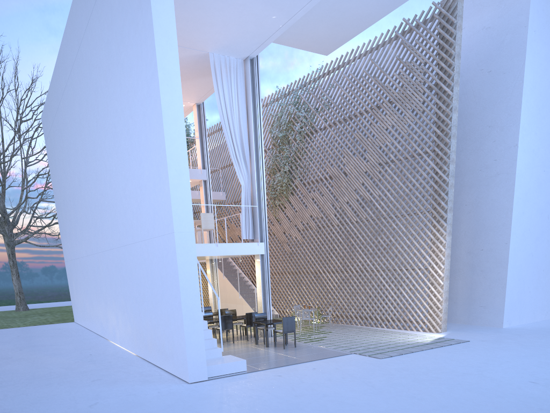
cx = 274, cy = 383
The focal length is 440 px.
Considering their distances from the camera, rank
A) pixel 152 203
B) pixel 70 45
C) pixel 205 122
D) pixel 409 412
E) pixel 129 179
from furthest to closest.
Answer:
1. pixel 205 122
2. pixel 70 45
3. pixel 129 179
4. pixel 152 203
5. pixel 409 412

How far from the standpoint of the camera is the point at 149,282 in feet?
15.8

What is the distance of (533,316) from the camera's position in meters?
7.00

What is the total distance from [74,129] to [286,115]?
12.1 feet

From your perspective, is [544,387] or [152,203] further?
[152,203]

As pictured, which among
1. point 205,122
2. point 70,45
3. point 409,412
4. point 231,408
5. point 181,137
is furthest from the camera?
point 205,122

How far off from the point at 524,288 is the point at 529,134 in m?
2.10

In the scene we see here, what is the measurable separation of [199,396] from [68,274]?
7.87 metres

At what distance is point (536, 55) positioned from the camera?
5.82 metres

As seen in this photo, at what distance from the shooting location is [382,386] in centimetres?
384

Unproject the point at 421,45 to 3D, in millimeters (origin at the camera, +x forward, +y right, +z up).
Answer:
(5781, 1921, 4421)

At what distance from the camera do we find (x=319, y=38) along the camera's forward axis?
5896 mm

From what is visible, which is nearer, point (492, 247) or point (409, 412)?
point (409, 412)

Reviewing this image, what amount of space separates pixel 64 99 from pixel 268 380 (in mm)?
6198

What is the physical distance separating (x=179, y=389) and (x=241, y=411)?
0.99 meters

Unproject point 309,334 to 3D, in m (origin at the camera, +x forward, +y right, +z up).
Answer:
(6.88, 0.54, 0.78)

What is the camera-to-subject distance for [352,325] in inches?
305

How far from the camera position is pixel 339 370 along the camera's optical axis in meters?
4.50

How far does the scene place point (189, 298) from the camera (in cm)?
409

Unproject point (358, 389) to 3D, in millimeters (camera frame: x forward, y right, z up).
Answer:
(3798, 718, -45)

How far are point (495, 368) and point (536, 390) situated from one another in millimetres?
777

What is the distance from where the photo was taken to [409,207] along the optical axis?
6.45 metres

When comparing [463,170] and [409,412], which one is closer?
[409,412]
